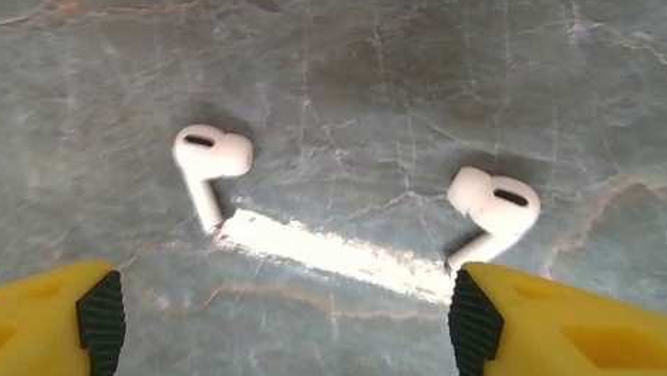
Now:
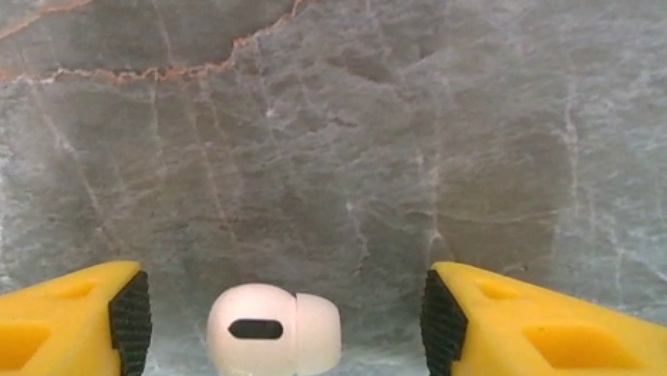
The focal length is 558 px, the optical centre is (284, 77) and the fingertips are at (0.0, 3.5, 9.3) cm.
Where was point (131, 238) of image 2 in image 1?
[143, 104]
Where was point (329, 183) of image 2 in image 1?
[248, 70]
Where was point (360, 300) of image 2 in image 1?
[267, 142]
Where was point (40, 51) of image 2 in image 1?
out of view
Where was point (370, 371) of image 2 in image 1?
[273, 189]
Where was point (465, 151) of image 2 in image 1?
[320, 51]
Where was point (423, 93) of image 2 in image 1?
[296, 17]
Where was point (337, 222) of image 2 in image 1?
[253, 94]
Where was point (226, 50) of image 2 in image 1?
out of view
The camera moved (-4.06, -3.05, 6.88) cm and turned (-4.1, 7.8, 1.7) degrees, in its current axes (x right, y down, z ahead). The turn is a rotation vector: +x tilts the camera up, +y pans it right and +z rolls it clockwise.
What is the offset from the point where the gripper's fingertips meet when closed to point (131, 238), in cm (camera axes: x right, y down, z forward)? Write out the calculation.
In image 1: (143, 104)
Lens distortion: small
With the camera's turn undone = (143, 104) rotated by (4.1, -7.8, -1.7) degrees = (59, 70)
Shift in y = 70 - 238 = -168 px
Pixels from centre = 70 - 77 = -7 px
Depth = (focal length * move down - pixels from centre * move ahead) / shift = (558 * (-3.05) - (-7) * 6.88) / (-168) = (-1701.9 - (-48.16)) / (-168) = -1653.74 / (-168) = 9.8 cm
Right of the camera = (x - centre x) * depth / focal length = (131 - 284) * 9.8 / 558 = -2.7 cm
Down from the camera = (y - centre y) * depth / focal length = (238 - 77) * 9.8 / 558 = 2.8 cm
From the fingertips = (right, down, depth) - fingertips = (-2.7, 2.8, 9.8) - (0.0, 3.5, 9.3) = (-2.7, -0.7, 0.5) cm
If I closed now, would that point be between the fingertips? maybe
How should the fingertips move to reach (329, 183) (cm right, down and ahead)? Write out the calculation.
In image 1: (248, 70)
Lens distortion: small
With the camera's turn undone = (248, 70) rotated by (4.1, -7.8, -1.7) degrees = (169, 32)
Shift in x = 169 - 329 = -160 px
Pixels from centre = 169 - 284 = -115 px
Depth = (focal length * move right - pixels from centre * move ahead) / shift = (558 * (-4.06) - (-115) * 6.88) / (-160) = (-2265.48 - (-791.2)) / (-160) = -1474.28 / (-160) = 9.2 cm
Right of the camera = (x - centre x) * depth / focal length = (329 - 284) * 9.2 / 558 = 0.7 cm
Down from the camera = (y - centre y) * depth / focal length = (183 - 77) * 9.2 / 558 = 1.7 cm
From the fingertips = (right, down, depth) - fingertips = (0.7, 1.7, 9.2) - (0.0, 3.5, 9.3) = (0.7, -1.8, -0.1) cm
If I closed now, would that point be between the fingertips? maybe
